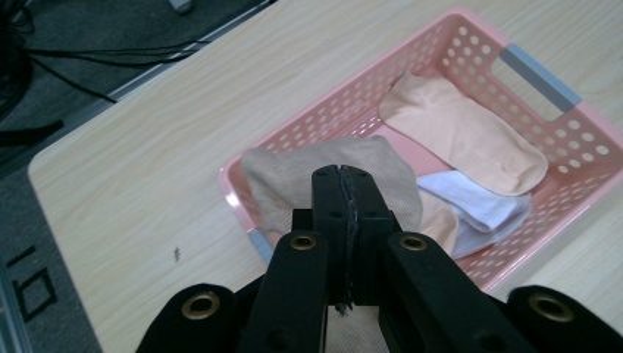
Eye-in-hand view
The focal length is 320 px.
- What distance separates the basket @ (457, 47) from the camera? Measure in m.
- 0.341 m.
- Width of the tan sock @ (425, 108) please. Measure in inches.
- 3.1 in.
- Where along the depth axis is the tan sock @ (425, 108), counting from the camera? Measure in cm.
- 36.8 cm.
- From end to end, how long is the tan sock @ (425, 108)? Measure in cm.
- 17.9 cm.
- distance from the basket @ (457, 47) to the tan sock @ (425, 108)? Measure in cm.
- 7.0 cm.
